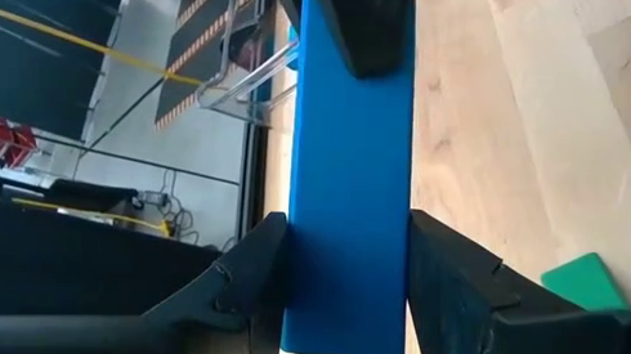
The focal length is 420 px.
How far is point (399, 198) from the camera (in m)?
0.094
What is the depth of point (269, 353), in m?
0.072
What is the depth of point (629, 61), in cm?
21.9
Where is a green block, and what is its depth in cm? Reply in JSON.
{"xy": [580, 281], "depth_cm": 19.9}
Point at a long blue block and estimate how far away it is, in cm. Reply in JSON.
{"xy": [353, 113], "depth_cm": 9.8}
